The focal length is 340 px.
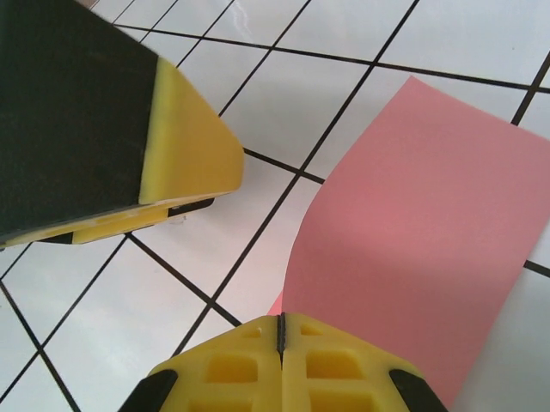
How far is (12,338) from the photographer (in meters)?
0.257

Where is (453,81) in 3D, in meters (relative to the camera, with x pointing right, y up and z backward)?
(0.113, 0.081, -0.212)

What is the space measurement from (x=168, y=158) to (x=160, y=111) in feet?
0.036

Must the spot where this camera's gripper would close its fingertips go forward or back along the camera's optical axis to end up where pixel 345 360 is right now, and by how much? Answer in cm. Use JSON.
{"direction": "back", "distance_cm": 2.3}

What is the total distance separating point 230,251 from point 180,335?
0.191ft

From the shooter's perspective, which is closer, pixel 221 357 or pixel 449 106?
pixel 221 357

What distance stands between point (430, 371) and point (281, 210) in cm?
11.8

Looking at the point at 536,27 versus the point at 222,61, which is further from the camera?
the point at 222,61

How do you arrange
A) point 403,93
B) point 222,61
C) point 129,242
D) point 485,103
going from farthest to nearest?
point 222,61
point 129,242
point 403,93
point 485,103

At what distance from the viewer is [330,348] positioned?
71 millimetres

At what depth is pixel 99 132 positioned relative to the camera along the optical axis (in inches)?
2.84

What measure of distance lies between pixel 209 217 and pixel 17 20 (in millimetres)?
177

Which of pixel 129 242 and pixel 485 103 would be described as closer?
pixel 485 103

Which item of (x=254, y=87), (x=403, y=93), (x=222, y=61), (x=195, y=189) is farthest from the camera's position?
(x=222, y=61)

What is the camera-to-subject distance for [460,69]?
0.705ft

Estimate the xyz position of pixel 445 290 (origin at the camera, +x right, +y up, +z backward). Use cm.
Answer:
(8.1, -3.8, -16.0)

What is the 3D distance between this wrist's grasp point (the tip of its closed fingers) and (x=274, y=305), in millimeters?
99

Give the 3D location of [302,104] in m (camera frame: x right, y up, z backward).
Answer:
(0.021, 0.079, -0.254)

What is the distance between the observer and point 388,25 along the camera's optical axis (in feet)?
0.845

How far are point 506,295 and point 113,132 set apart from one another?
16.8 cm

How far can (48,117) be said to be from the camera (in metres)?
0.068

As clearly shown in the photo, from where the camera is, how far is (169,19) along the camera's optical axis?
40.4 cm

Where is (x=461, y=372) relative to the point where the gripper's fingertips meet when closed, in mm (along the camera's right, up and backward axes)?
(78, -35, -51)

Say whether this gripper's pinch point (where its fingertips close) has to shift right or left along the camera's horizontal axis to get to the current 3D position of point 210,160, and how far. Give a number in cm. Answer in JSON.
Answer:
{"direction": "left", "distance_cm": 2.0}

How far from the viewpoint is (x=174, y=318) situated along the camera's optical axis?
0.692ft

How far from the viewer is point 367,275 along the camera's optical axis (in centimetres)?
17.8
